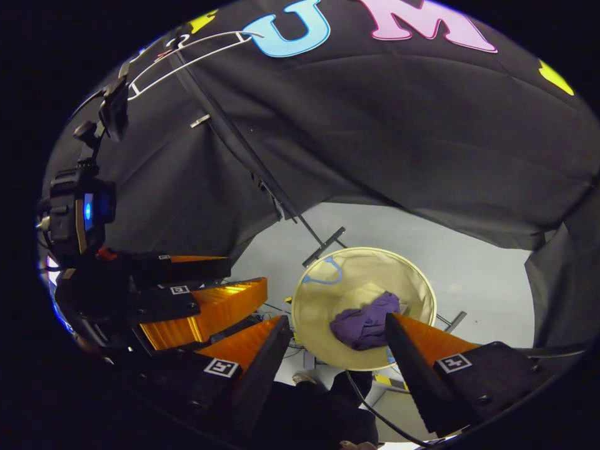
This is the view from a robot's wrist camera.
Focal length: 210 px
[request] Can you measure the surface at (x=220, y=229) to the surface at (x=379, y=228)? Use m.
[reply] 1.039
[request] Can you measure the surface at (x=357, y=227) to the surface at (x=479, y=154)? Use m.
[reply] 0.809
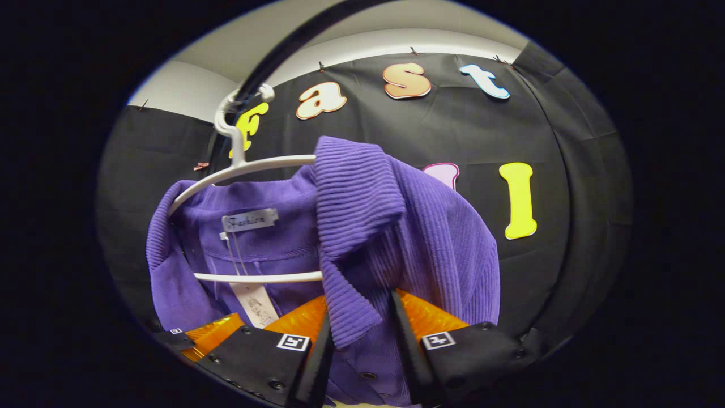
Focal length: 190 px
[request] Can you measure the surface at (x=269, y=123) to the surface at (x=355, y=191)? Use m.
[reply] 0.867
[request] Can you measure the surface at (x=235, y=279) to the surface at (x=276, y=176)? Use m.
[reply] 0.637
